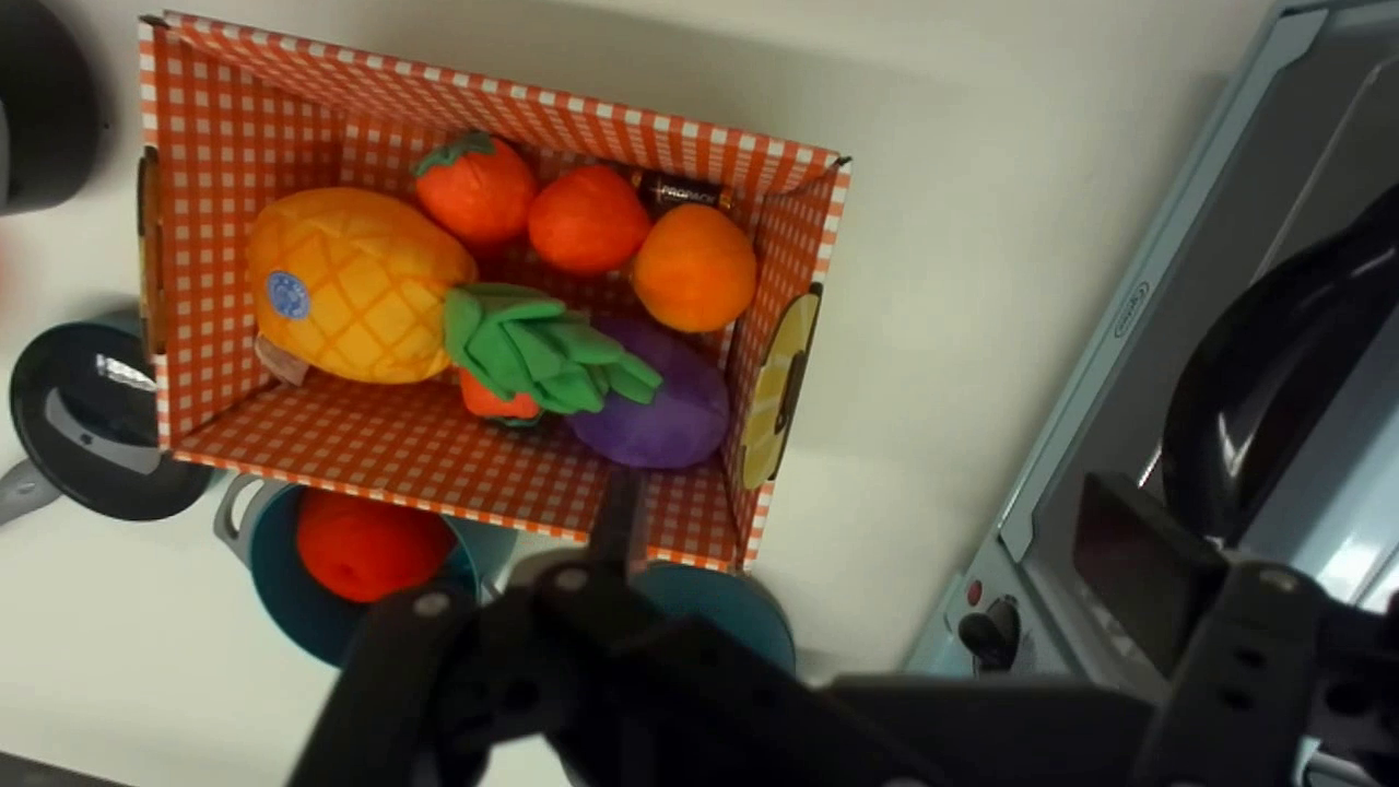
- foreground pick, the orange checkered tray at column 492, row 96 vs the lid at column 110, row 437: orange checkered tray
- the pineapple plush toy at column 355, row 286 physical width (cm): 8.8
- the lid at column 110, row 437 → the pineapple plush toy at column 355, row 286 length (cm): 20.0
